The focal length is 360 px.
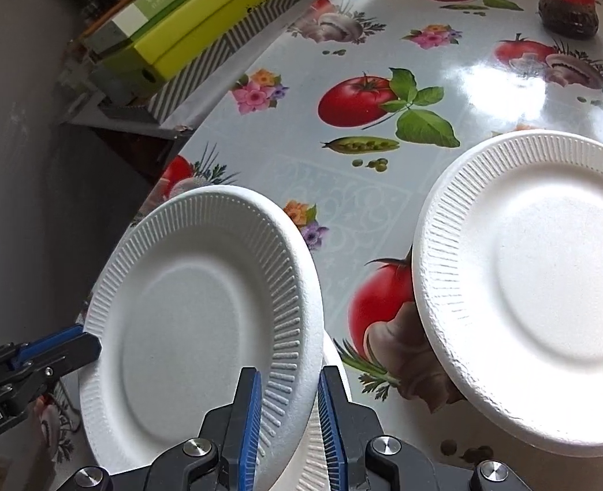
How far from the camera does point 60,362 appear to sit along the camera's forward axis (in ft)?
0.529

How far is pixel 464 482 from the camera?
2.47 inches

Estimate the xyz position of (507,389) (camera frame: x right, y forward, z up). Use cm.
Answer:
(8.5, 11.8, -5.5)

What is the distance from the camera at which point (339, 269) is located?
0.200 m

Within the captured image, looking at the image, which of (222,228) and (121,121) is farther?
(121,121)

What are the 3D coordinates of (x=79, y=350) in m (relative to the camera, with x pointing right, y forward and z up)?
(-0.132, 0.174, -0.059)

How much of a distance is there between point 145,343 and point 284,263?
103mm

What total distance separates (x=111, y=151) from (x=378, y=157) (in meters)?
0.994

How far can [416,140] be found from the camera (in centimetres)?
22.7

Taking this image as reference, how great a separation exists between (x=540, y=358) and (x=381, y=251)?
10.3 cm

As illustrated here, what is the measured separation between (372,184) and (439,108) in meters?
0.086

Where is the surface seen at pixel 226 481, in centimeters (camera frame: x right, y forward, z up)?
(-1.6, 6.5, -5.2)

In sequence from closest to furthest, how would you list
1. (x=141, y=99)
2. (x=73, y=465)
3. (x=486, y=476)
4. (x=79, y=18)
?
1. (x=486, y=476)
2. (x=73, y=465)
3. (x=141, y=99)
4. (x=79, y=18)

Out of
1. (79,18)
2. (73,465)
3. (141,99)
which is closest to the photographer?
(73,465)

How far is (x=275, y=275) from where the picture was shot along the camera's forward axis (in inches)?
5.56

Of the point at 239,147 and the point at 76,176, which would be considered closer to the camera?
the point at 239,147

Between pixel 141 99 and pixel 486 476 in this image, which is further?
pixel 141 99

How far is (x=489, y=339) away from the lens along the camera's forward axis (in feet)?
0.445

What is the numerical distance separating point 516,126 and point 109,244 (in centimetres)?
115.0

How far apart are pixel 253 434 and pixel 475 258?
133 millimetres

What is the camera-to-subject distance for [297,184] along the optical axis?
0.817 ft

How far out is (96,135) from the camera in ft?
2.974

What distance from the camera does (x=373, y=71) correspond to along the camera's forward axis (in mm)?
286
